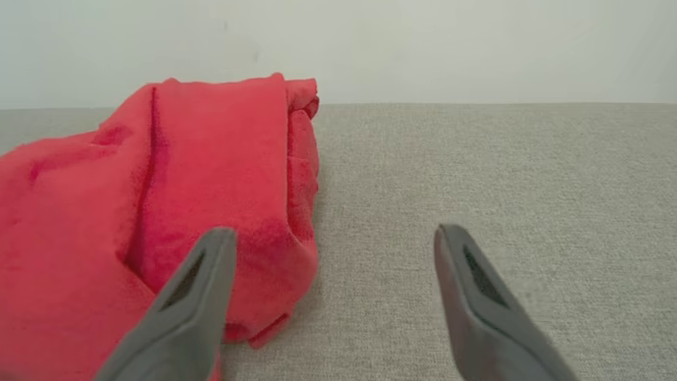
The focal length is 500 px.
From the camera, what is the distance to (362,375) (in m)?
0.205

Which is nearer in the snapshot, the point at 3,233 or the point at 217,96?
the point at 3,233

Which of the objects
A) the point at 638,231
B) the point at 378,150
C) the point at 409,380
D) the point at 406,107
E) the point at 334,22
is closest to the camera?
the point at 409,380

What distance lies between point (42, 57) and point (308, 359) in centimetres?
62.8

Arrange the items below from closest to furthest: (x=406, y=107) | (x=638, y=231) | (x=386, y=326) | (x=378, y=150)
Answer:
(x=386, y=326) < (x=638, y=231) < (x=378, y=150) < (x=406, y=107)

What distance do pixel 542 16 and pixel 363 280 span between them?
1.560 feet

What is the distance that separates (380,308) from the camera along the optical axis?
23.3 centimetres

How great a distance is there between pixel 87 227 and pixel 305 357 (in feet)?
0.338

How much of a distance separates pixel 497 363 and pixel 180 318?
52 millimetres

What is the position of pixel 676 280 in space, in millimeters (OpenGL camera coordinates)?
(171, -45, -242)

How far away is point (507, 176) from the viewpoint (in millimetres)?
329

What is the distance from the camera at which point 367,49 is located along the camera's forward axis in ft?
2.039

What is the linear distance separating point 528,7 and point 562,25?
47 mm

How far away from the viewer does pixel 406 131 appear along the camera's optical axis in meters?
0.397

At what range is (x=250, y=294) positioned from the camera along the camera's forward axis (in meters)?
0.190

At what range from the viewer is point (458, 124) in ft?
1.360

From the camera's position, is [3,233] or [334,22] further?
[334,22]

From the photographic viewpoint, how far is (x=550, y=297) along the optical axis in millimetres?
235

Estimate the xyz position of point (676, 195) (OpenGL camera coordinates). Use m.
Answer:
(0.216, -0.003, -0.310)

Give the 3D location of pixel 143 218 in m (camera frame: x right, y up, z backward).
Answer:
(-0.069, -0.010, -0.176)

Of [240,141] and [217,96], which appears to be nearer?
[240,141]

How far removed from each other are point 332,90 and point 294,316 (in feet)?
1.496

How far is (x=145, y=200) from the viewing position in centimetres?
18.1
